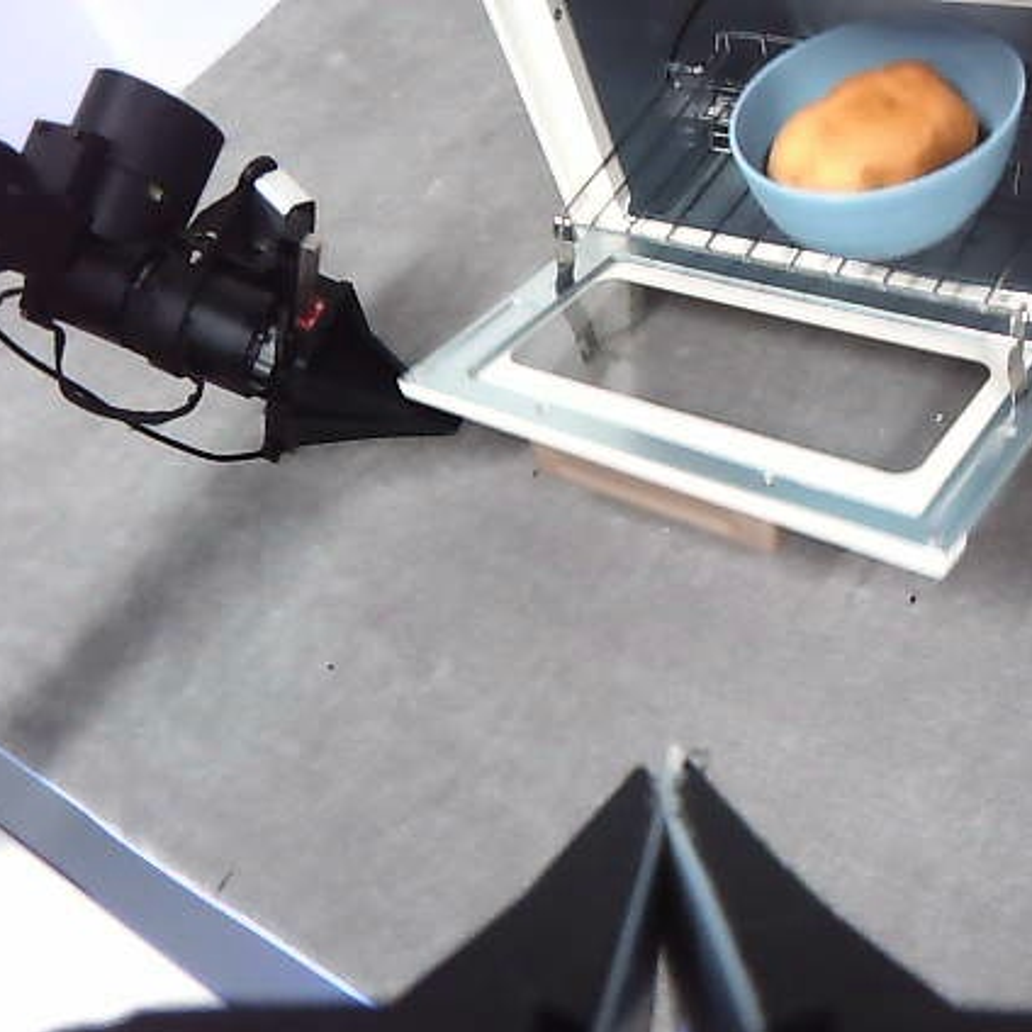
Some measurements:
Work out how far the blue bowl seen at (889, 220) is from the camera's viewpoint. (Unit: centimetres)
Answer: 44.5 cm
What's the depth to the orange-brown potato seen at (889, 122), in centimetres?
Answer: 44.7 cm
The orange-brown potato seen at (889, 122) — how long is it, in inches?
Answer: 3.4 in
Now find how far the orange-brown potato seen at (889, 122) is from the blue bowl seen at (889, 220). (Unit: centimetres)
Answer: 4.0 cm
